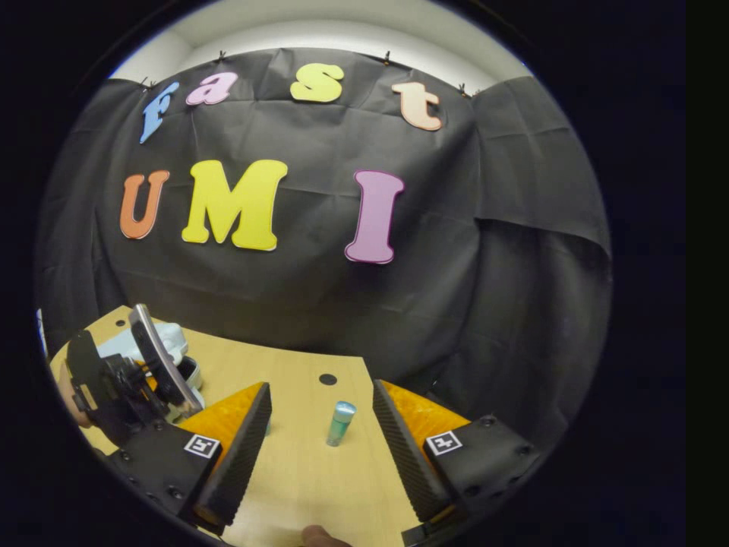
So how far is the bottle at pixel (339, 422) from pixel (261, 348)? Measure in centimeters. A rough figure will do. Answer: 50
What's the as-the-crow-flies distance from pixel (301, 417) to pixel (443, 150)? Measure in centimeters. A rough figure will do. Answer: 106
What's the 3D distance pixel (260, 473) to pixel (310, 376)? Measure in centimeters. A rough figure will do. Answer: 41
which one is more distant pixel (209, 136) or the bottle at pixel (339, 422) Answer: pixel (209, 136)
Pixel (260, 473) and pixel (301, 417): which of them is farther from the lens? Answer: pixel (301, 417)
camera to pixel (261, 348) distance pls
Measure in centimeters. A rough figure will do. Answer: 77
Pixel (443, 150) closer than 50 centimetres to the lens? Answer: No.
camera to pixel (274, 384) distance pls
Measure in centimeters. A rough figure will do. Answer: 60
